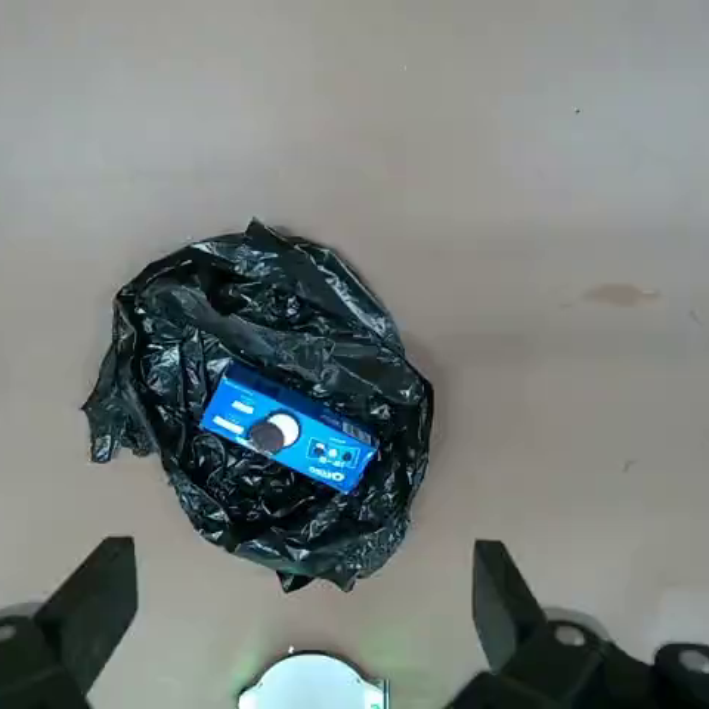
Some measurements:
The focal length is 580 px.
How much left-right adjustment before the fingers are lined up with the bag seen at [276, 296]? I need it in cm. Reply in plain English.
About 5.3 cm left, I think.

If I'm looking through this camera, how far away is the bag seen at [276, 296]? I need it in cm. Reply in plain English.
The depth is 52.0 cm.

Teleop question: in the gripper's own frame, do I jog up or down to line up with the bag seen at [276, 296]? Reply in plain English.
You'd move up.

